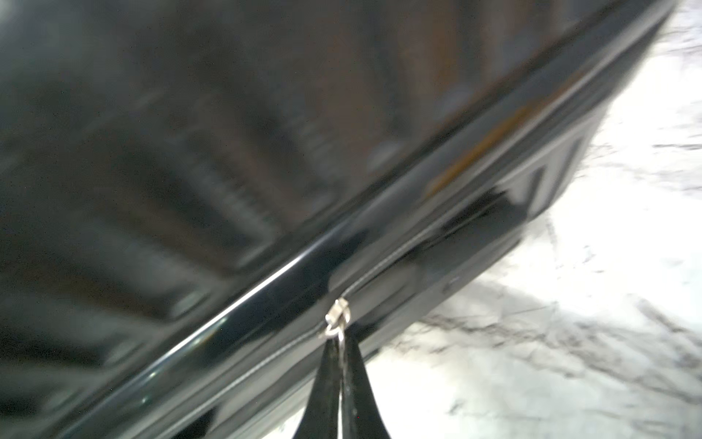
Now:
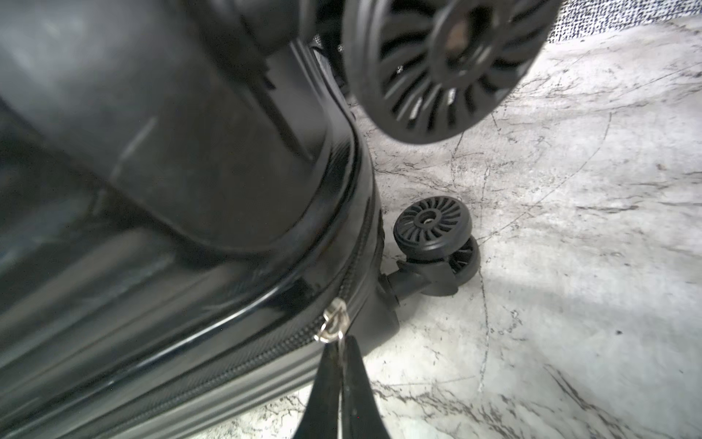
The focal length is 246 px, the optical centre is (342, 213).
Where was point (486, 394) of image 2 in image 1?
[561, 323]
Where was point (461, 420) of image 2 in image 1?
[535, 347]
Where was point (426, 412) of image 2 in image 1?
[495, 342]
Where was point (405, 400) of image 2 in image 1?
[470, 331]
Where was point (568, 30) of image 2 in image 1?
out of view
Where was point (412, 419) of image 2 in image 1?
[479, 348]
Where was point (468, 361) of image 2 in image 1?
[538, 293]
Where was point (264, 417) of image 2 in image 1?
hidden
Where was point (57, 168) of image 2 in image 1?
moved
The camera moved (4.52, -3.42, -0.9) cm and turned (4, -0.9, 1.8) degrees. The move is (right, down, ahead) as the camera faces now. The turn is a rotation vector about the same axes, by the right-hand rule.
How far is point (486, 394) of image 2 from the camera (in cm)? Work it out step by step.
Same point in image 1: (561, 323)
Lens distortion: small, but non-square pixels can throw off triangulation
Depth by eye ~ 14.2 cm
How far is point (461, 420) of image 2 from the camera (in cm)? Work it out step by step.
Same point in image 1: (535, 347)
Lens distortion: small, but non-square pixels can throw off triangulation
Depth by eye ~ 14.1 cm
